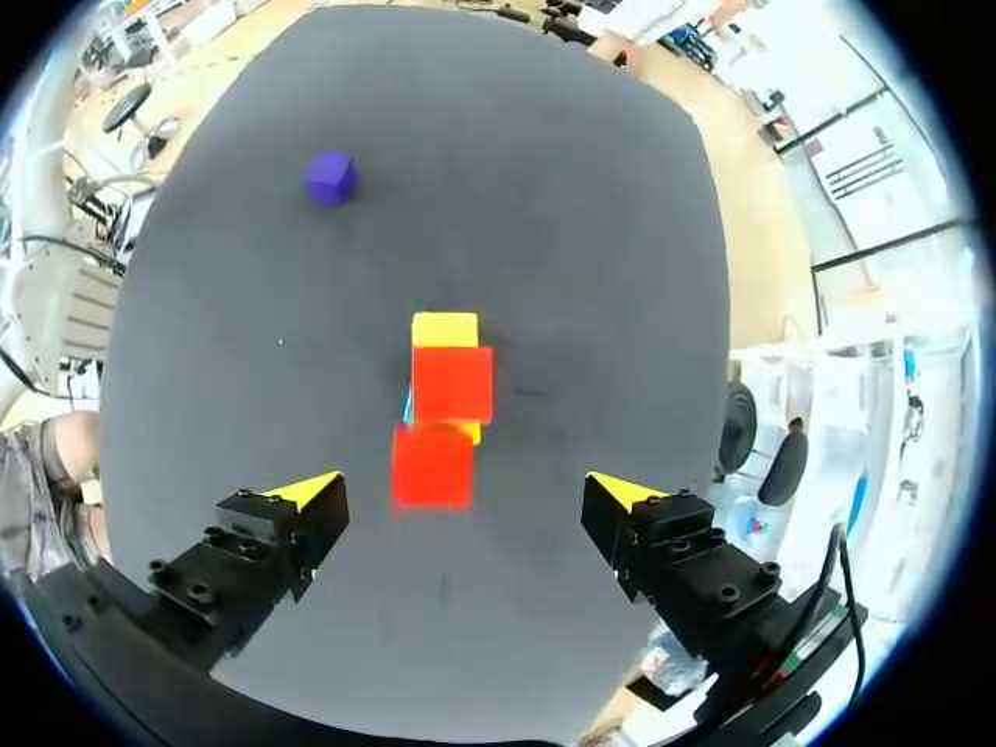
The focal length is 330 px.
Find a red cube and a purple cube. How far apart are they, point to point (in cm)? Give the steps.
Red cube: at (452, 377), depth ~ 12.3 cm
Purple cube: at (330, 178), depth ~ 20.3 cm
Gap across the image ~ 17.8 cm
Depth gap = 20.3 - 12.3 = 8.0 cm
Straight-line distance = sqrt(gap across the image**2 + depth gap**2) = sqrt(17.8**2 + 8.0**2) = 19.5 cm
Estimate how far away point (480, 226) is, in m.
0.254
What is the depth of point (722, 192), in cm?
140.0
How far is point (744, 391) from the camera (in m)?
0.827
